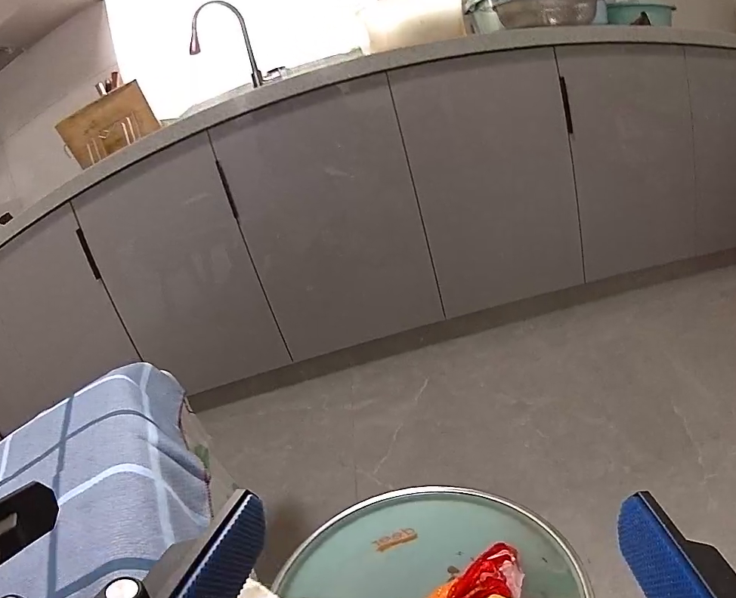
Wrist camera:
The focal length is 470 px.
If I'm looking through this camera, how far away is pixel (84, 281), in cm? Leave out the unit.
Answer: 111.7
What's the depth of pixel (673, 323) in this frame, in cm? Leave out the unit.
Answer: 102.7
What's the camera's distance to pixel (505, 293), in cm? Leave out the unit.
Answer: 119.9
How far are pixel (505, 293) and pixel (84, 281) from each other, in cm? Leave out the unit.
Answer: 115.1
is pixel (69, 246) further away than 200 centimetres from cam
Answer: no
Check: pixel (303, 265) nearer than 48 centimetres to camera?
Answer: no
